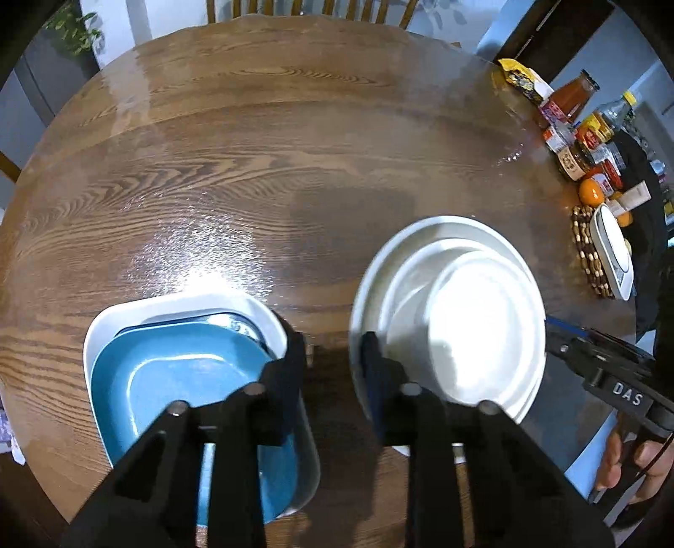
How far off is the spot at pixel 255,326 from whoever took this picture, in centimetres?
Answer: The spot at pixel 255,326 sits about 14.5 centimetres away.
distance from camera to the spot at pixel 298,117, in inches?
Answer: About 8.3 inches from the camera.
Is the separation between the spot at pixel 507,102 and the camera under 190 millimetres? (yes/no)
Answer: no
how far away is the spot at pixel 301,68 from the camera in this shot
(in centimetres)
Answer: I'd say 23.9 centimetres.
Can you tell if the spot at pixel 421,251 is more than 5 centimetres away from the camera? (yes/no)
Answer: yes
